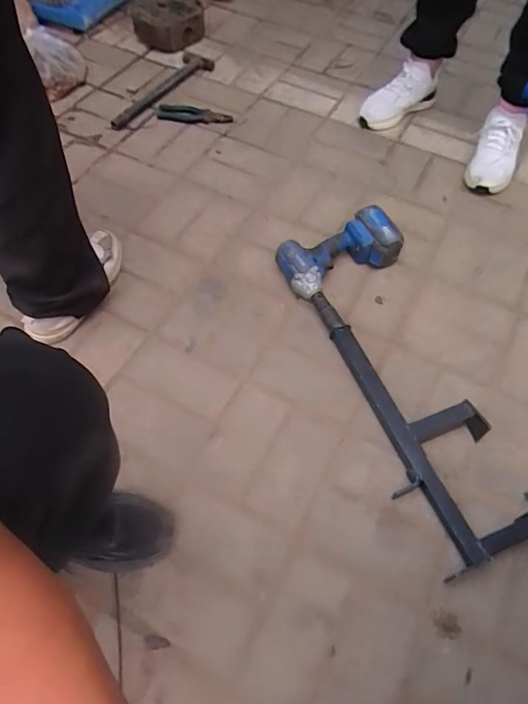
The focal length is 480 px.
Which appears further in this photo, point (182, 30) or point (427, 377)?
point (182, 30)

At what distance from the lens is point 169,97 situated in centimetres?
127.0

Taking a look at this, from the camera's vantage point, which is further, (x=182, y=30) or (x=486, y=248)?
(x=182, y=30)

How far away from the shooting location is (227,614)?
2.092ft

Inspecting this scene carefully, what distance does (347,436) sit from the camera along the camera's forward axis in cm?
78.0

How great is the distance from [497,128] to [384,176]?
10.89 inches

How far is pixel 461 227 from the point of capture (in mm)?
1044

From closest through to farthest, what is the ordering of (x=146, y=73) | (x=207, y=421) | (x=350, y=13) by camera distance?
1. (x=207, y=421)
2. (x=146, y=73)
3. (x=350, y=13)

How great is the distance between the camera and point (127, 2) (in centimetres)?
143.2

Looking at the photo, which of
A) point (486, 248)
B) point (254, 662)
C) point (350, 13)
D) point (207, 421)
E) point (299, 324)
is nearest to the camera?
point (254, 662)

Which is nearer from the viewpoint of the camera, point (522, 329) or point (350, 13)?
point (522, 329)

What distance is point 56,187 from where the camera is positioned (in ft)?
2.353

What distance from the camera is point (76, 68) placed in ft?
4.083

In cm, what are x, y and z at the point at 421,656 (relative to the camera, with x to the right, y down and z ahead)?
(20.7, 39.9, 61.9)

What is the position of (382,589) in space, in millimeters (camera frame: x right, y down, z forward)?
(165, 329, 656)

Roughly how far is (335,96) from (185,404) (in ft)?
3.220

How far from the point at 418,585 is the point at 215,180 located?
0.916 meters

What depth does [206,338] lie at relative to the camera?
0.879 m

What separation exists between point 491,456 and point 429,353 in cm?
20.8

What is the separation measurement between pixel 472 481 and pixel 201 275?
618 mm

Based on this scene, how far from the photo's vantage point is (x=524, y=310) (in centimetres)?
94.4

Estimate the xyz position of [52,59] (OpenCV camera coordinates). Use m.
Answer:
(-0.527, -0.729, 1.198)

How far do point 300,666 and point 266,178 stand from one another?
976 millimetres
